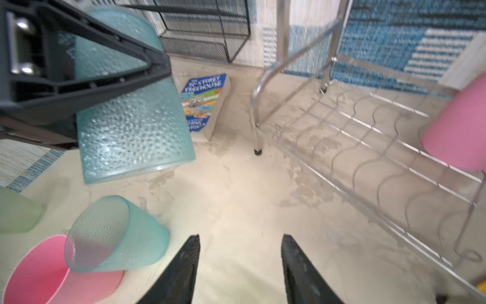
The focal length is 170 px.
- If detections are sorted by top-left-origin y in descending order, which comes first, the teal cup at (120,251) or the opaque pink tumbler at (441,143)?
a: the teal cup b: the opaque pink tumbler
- a
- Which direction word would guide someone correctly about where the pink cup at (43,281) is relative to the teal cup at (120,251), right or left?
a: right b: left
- b
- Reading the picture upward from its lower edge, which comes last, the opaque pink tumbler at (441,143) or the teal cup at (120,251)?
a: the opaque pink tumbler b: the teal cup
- a
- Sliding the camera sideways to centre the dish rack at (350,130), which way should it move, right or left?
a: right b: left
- a
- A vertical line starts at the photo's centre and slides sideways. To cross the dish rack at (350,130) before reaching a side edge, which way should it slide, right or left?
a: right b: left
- a
